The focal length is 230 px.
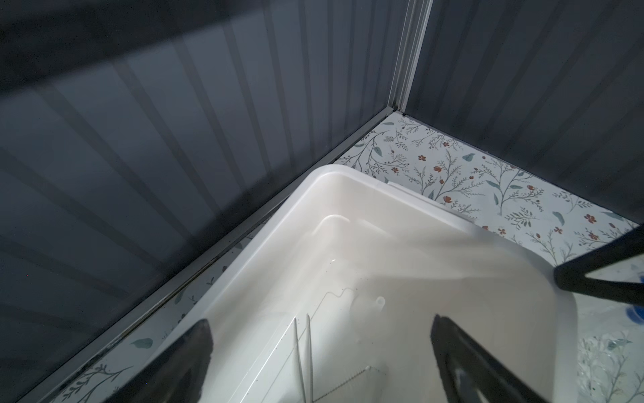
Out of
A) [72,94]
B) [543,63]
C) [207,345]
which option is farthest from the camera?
[543,63]

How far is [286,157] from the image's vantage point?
1.454 ft

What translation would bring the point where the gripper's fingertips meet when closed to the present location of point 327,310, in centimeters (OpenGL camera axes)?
(0.9, -9.5, -23.1)

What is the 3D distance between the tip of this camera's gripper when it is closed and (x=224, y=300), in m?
0.120

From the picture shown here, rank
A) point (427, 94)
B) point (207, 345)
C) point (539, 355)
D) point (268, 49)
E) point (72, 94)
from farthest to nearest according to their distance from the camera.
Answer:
1. point (427, 94)
2. point (268, 49)
3. point (72, 94)
4. point (539, 355)
5. point (207, 345)

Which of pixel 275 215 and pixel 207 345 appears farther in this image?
pixel 275 215

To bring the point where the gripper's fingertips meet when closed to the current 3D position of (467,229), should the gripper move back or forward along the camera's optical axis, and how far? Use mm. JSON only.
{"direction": "forward", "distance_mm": 107}

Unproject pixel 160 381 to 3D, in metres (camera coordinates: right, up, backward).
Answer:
(-0.047, -0.048, -0.065)

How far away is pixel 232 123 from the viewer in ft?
1.059

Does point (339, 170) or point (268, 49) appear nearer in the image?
point (339, 170)

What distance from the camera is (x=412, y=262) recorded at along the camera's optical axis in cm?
26.7

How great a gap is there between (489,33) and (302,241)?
517mm

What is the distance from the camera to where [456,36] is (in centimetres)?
47.4

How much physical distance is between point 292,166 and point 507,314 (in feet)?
1.274

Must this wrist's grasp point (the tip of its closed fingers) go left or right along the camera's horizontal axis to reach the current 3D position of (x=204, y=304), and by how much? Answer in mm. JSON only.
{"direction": "left", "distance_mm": 90}

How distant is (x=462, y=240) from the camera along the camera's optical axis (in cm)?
20.6

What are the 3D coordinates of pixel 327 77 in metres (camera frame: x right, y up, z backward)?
(0.009, 0.212, -0.413)

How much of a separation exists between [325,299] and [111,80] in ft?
1.104

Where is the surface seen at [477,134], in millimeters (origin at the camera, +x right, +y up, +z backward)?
(381, 153, -555)

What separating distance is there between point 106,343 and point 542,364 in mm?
494

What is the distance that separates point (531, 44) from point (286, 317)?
1.951ft

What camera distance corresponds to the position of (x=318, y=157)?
1.710 feet

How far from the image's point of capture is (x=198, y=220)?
367 mm

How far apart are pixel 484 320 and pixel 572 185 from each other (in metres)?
0.457

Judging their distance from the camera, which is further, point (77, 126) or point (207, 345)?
point (77, 126)

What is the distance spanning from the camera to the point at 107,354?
30.7 centimetres

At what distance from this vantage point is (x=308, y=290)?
335 millimetres
